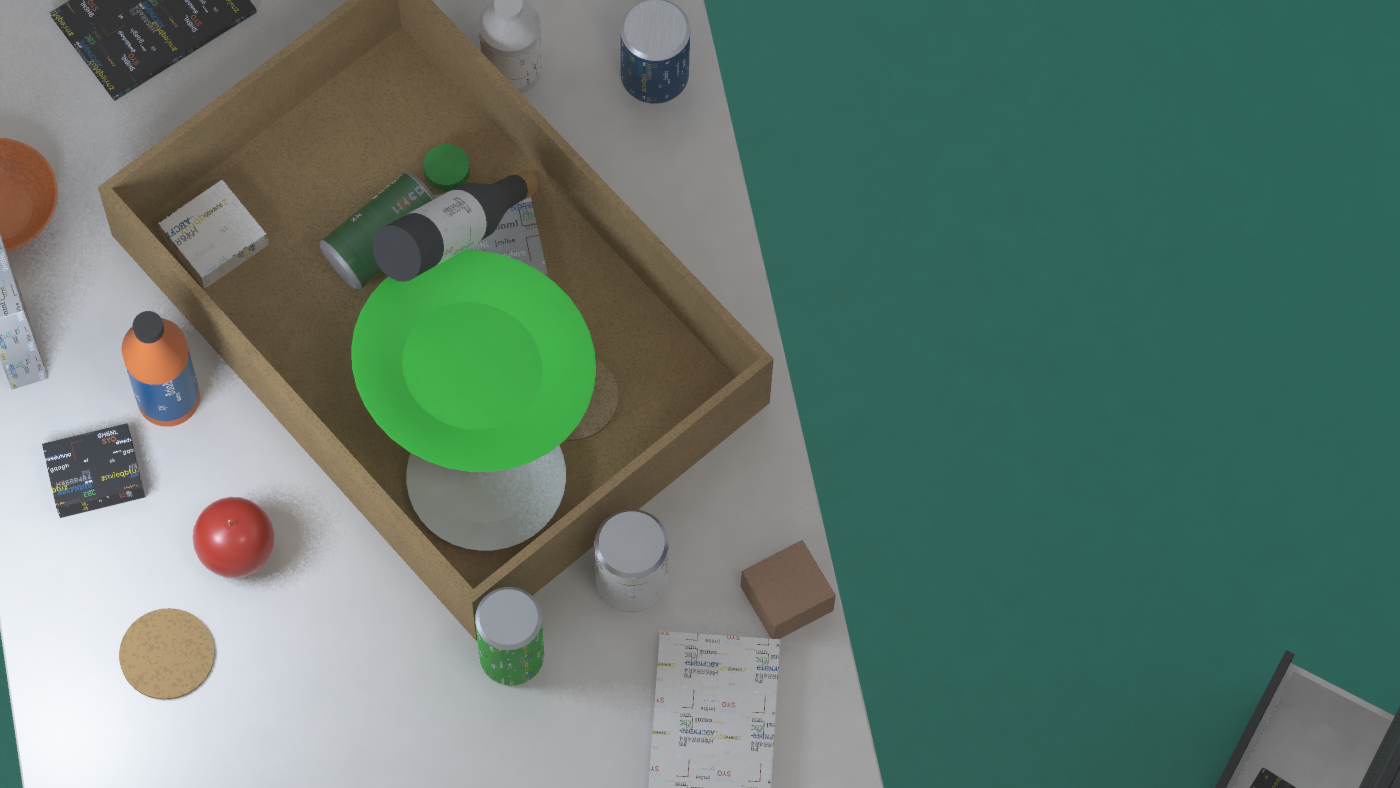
What is the distance between the camera and the book at <143, 34>? (in feet) No need to be exact.
Answer:
14 feet
Depth estimate for the box at <93, 470>, please. (in feet) No need to be exact.
Answer:
13 feet
Estimate depth: the spot at pixel <827, 775>. (in feet) No need to be exact.
Answer:
13 feet
how far is the can at <654, 51> from the bottle at <160, 370> in real life
(in feet) No need to be exact.
Answer:
2 feet
Does the can at <654, 51> lie beyond 10 feet of the camera?
Answer:
yes
Please verify whether the lens is less than 40 feet from the spot at pixel <964, 563>.
Answer:
yes
Say which is more distant from the camera: the spot at pixel <1302, 125> or the spot at pixel <269, 312>.
Answer:
the spot at pixel <1302, 125>
